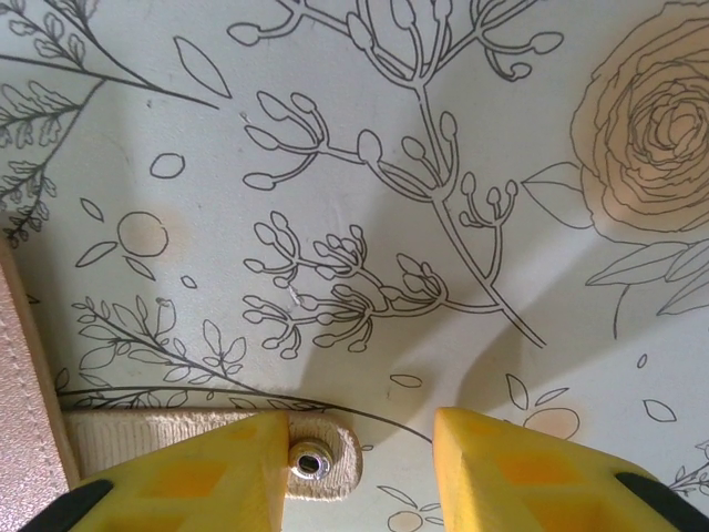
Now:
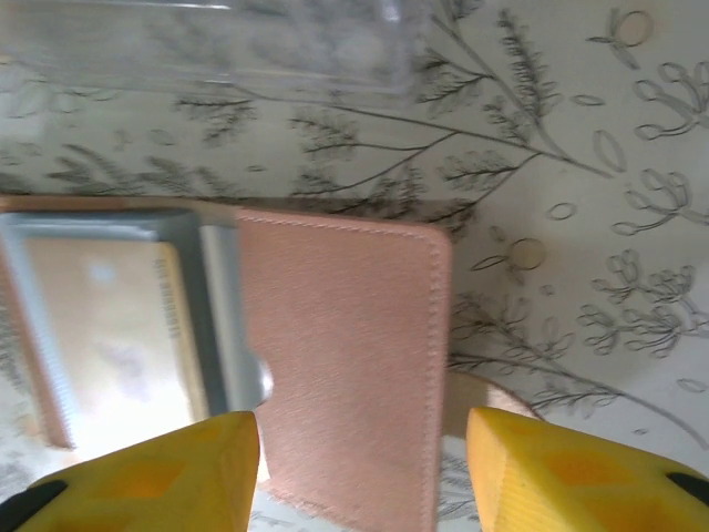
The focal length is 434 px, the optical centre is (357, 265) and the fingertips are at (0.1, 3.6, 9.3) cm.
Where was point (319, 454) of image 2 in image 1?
out of view
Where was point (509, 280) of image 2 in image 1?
[133, 276]
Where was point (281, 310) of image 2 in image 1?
out of view
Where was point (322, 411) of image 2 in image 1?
out of view
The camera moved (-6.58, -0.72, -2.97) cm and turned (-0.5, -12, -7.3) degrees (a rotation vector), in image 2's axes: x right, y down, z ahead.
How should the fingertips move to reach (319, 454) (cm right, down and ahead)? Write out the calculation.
Match in image 1: out of view, so can't triangulate
Depth ≈ 13.7 cm
Right of the camera = (x − centre x) × depth / focal length = (319 − 357) × 13.7 / 434 = -1.2 cm
Down from the camera = (y − centre y) × depth / focal length = (454 − 265) × 13.7 / 434 = 6.0 cm
Offset = (right, down, depth) − fingertips = (-1.2, 6.0, 13.7) − (0.1, 3.6, 9.3) = (-1.3, 2.4, 4.4) cm
Between the fingers? no
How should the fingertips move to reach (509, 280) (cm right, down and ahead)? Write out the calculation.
Match in image 1: (133, 276)
Lens distortion: small
Corrected for the turn = (133, 276) rotated by (0.5, 12, 7.3) degrees = (239, 251)
Disparity in x = 239 − 509 = -270 px
Pixels from centre = 239 − 357 = -118 px
Depth = (focal length × move right − pixels from centre × move ahead) / disparity = (434 × (-6.58) − (-118) × (-2.97)) / (-270) = (-2855.72 − 350.46) / (-270) = -3206.18 / (-270) = 11.9 cm
Right of the camera = (x − centre x) × depth / focal length = (509 − 357) × 11.9 / 434 = 4.2 cm
Down from the camera = (y − centre y) × depth / focal length = (280 − 265) × 11.9 / 434 = 0.4 cm
Offset = (right, down, depth) − fingertips = (4.2, 0.4, 11.9) − (0.1, 3.6, 9.3) = (4.1, -3.2, 2.6) cm
Between the fingers? no
